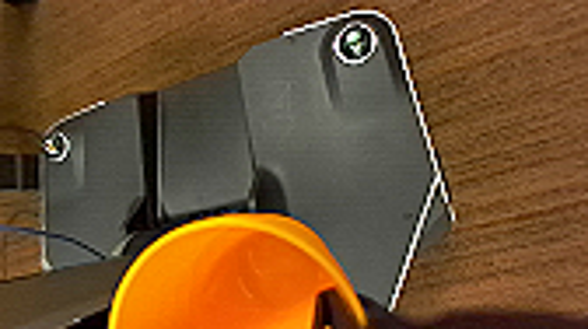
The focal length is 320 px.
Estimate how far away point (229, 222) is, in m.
0.11
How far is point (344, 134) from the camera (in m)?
0.42
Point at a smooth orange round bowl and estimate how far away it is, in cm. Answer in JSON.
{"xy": [236, 271], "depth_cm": 16.3}
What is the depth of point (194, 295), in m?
0.14
